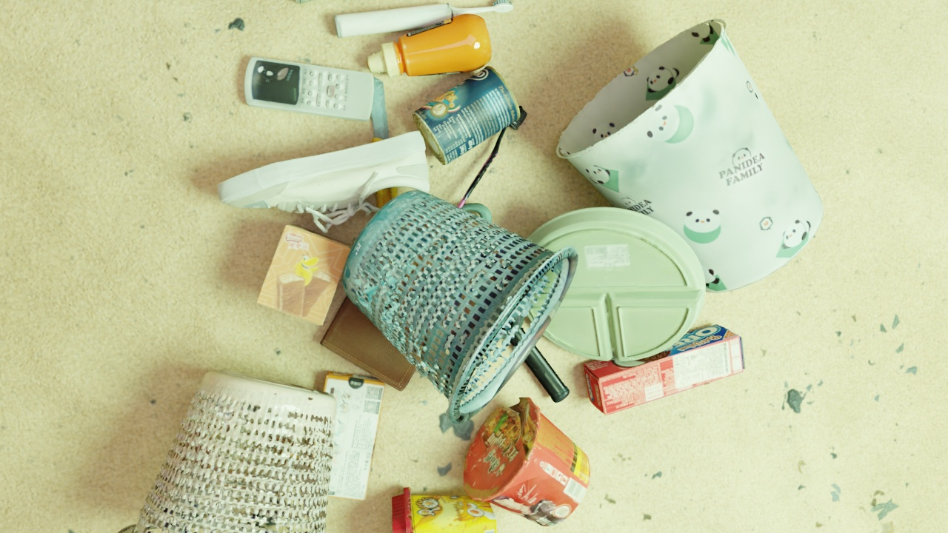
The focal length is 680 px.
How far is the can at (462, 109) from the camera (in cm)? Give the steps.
Opposite edges: (426, 144), (509, 90)
True span ≈ 12.0 cm
Span in pixels = √((509 - 426)² + (144 - 90)²) = 99 px
Distance = focal length · true span / span in pixels = 680 · 12.0 / 99 = 82.4 cm
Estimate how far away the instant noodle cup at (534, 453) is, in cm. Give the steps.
Opposite edges: (479, 427), (569, 516)
True span ≈ 15.7 cm
Span in pixels = √((569 - 479)² + (516 - 427)²) = 127 px
Distance = focal length · true span / span in pixels = 680 · 15.7 / 127 = 84.1 cm
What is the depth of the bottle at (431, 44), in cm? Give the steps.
Opposite edges: (371, 72), (489, 33)
True span ≈ 15.0 cm
Span in pixels = √((489 - 371)² + (72 - 33)²) = 124 px
Distance = focal length · true span / span in pixels = 680 · 15.0 / 124 = 82.3 cm
